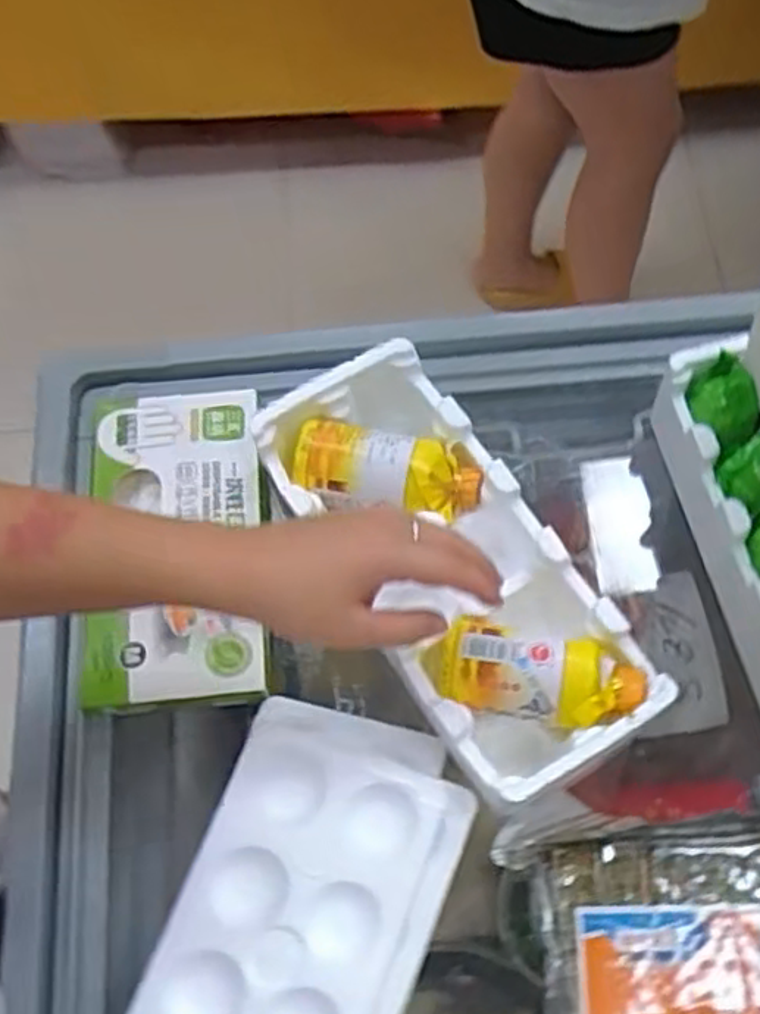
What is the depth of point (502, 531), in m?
0.539
